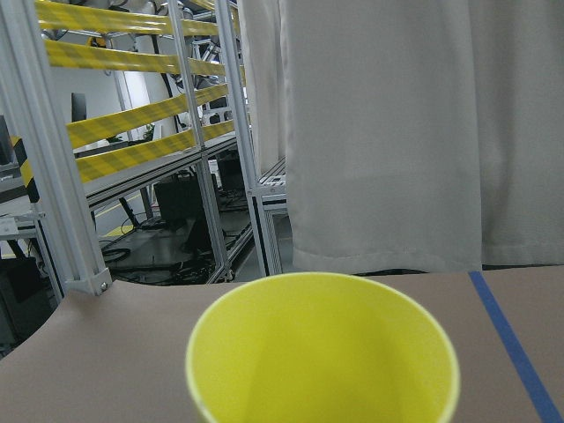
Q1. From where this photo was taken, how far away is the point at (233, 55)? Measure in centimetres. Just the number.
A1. 95.0

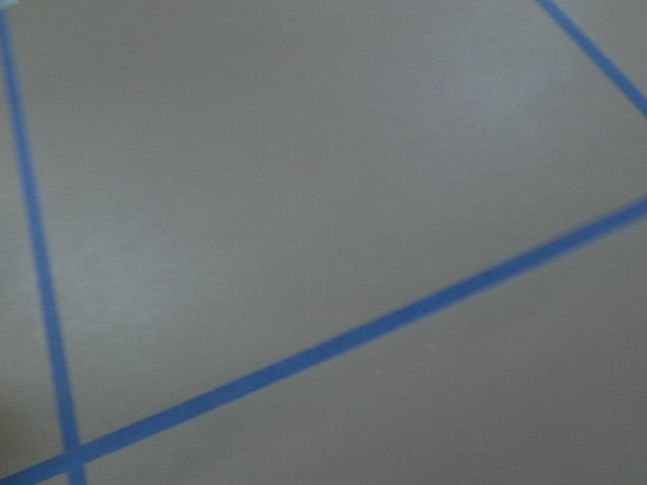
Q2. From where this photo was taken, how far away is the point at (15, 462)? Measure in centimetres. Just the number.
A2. 27.2

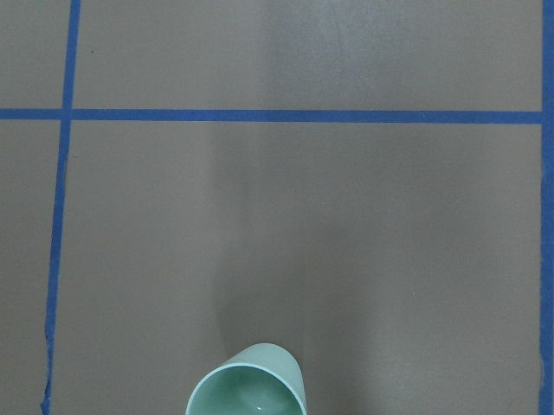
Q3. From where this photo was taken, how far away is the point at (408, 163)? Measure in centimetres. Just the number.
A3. 31.7

